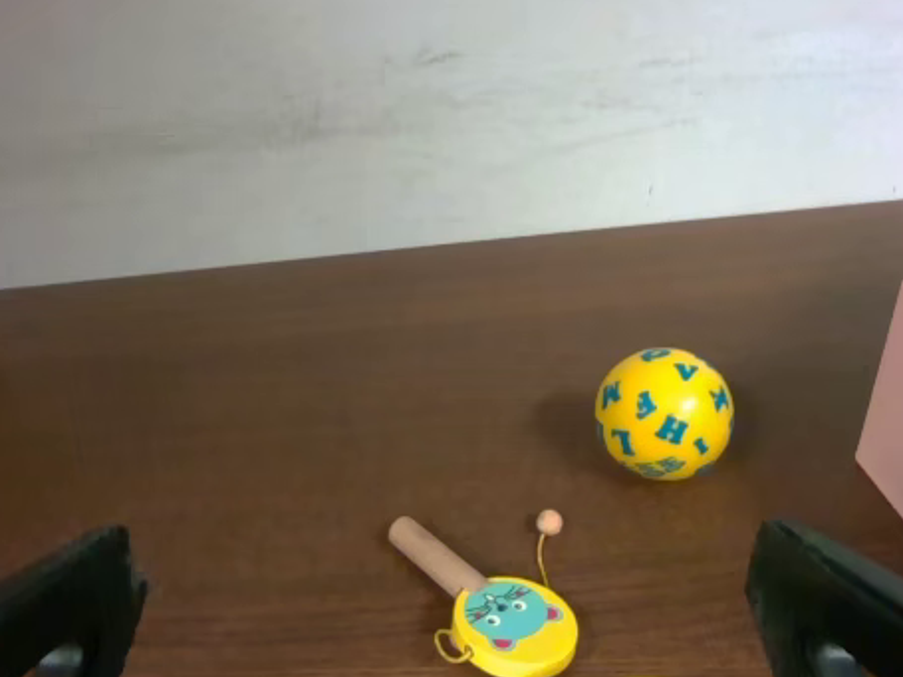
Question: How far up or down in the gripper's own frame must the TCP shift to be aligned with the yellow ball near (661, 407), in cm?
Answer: Move 10.1 centimeters down.

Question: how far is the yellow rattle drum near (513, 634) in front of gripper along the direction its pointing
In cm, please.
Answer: Looks like 10.2 centimeters.

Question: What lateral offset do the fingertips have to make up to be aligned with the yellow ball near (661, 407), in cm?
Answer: Roughly 10.2 centimeters right.

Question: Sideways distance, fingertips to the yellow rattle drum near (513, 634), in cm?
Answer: 2.4 centimeters right, roughly.

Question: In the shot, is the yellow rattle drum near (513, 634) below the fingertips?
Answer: Yes.

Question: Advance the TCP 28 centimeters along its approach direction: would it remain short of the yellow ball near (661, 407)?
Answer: no

